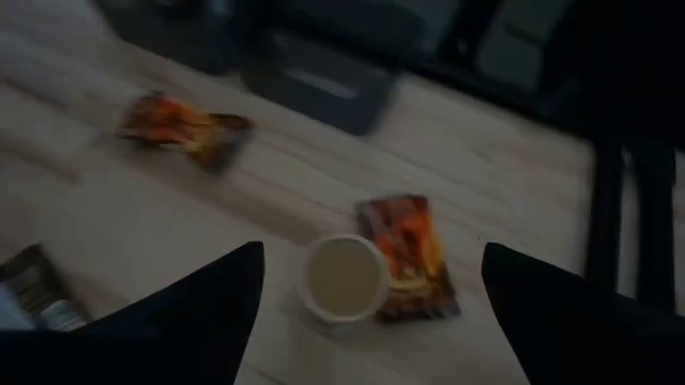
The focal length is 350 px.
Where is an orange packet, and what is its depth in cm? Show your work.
Location: (412, 257)
Opposite edges: (391, 195), (420, 319)
Size in the image = √((420 − 391)² + (319 − 195)²) = 127 px
Actual size ≈ 12.3 cm
Distance from the camera = focal length × actual size / size in the image = 350 × 12.3 / 127 = 33.9 cm
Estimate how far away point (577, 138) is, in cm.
43.4
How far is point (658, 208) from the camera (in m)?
0.381
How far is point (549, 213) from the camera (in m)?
0.382
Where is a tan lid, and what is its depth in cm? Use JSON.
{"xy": [343, 277], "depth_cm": 22.5}
